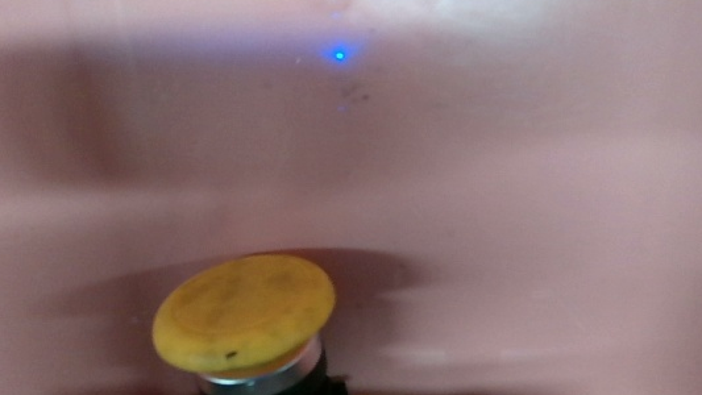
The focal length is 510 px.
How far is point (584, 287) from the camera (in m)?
0.129
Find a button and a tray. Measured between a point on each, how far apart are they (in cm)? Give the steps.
Button: at (246, 314), depth ≈ 11.3 cm
Tray: at (528, 202), depth ≈ 12.1 cm
Difference in the image plane ≈ 7.0 cm
Depth difference = 12.1 - 11.3 = 0.8 cm
Straight-line distance = sqrt(difference in the image plane^2 + depth difference^2) = sqrt(7.0^2 + 0.8^2) = 7.0 cm
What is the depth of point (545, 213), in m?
0.122
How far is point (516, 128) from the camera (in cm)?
11.4
